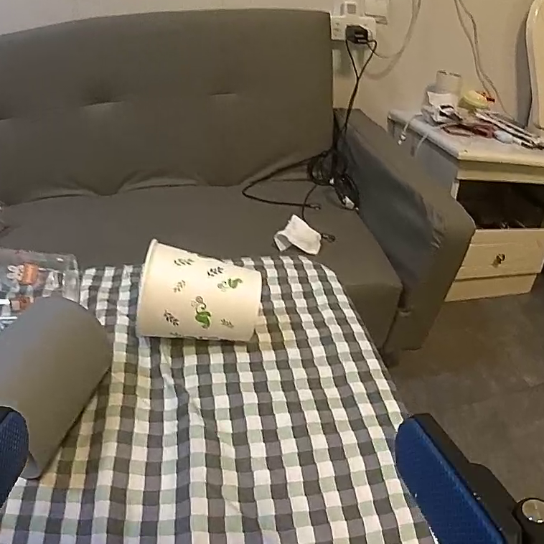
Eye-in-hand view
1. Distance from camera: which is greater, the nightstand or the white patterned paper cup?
The nightstand, I'd say.
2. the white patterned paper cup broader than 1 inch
Yes
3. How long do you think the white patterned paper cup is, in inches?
close to 3.2 inches
